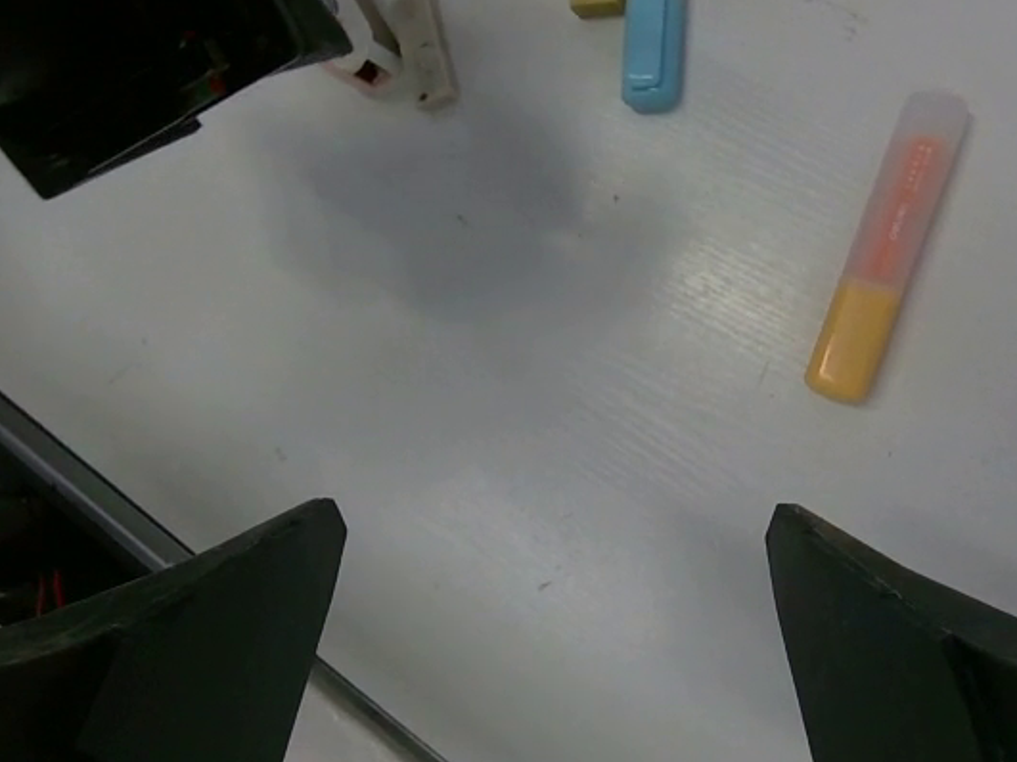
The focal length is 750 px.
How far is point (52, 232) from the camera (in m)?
0.457
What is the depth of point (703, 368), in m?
0.320
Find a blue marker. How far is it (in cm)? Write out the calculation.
Location: (642, 75)
Edges: (624, 39), (681, 42)
Size in the image = √((681 − 624)² + (42 − 39)²) = 57 px
Real size ≈ 2.4 cm
Distance from the camera = focal length × real size ÷ size in the image = 750 × 2.4 ÷ 57 = 31.6 cm
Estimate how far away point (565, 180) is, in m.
0.338
